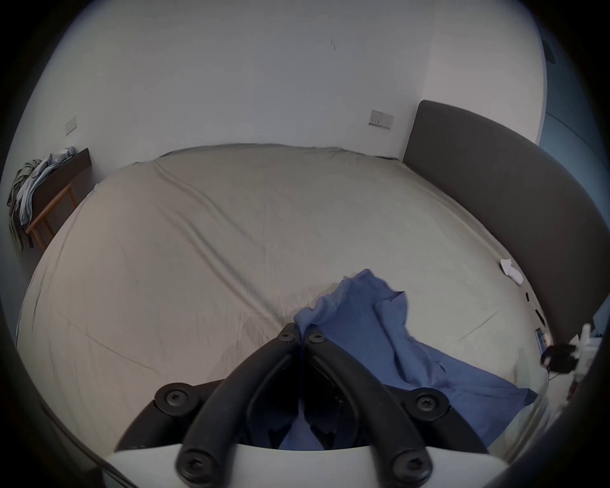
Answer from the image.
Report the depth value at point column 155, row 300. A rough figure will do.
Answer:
9 inches.
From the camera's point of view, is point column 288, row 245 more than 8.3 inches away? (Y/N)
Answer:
Y.
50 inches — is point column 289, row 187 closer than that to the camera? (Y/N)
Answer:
Y.
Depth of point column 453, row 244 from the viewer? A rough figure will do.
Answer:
18 inches.
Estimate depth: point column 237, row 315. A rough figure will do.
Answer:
9 inches.
